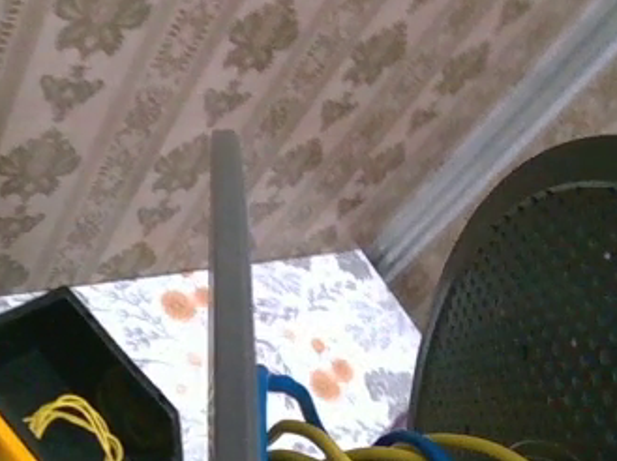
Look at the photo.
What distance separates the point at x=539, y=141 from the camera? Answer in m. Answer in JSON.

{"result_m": 0.902}

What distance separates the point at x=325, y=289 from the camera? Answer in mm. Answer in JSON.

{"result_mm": 908}

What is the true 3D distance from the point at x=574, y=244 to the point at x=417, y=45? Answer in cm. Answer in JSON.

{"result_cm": 59.0}

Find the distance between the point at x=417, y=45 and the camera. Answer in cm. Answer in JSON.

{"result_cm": 69.9}

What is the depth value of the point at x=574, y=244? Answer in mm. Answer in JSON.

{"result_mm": 135}

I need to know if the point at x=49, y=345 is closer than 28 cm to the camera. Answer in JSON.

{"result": false}

